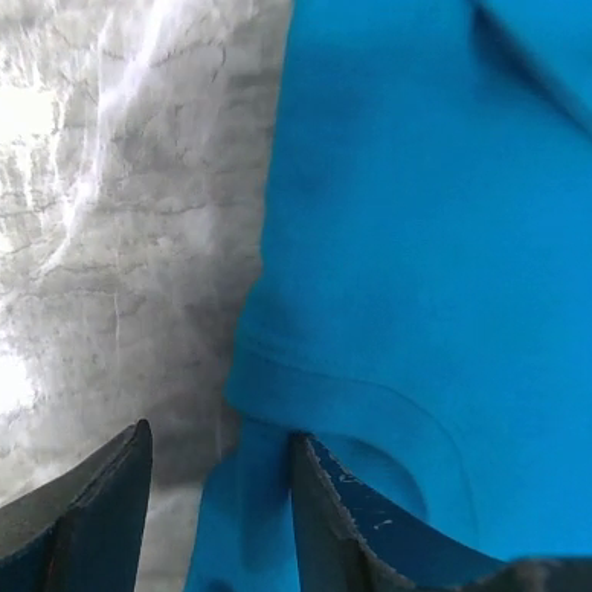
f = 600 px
how far is the teal-blue t-shirt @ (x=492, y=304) in front of gripper along the direction its pointing
No need to be exact.
approx. 3 cm
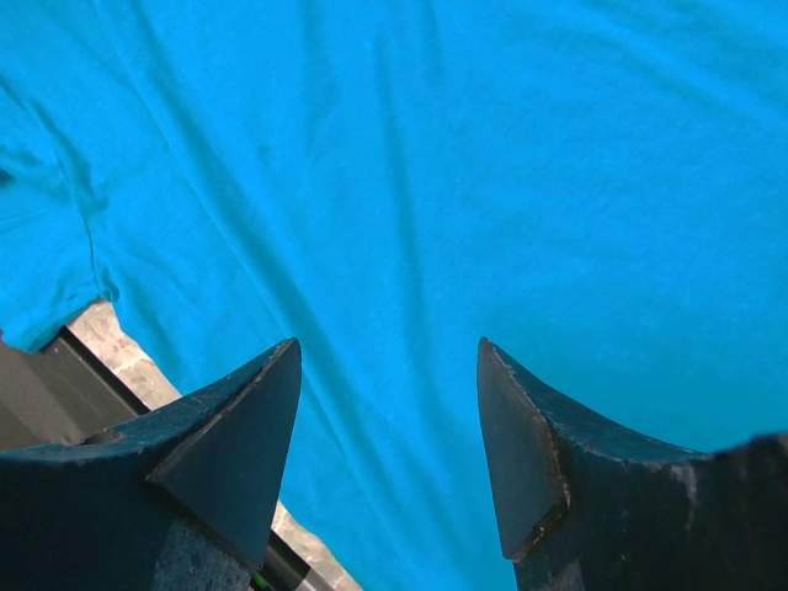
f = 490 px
how far is the sleeve in front of gripper along the direction its pointing
No need to be exact.
approx. 12 cm
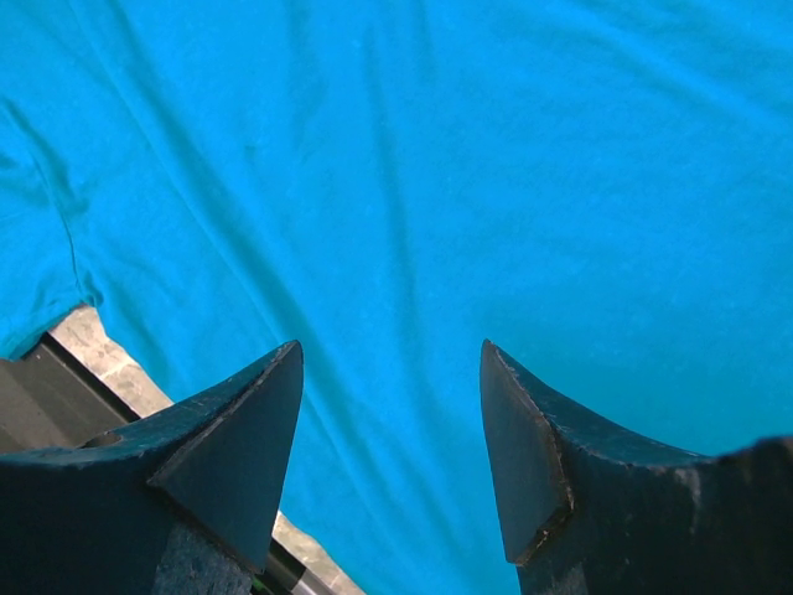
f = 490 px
how far is the teal-blue t-shirt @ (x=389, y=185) in front of gripper along the direction its pointing
No need to be exact.
approx. 12 cm
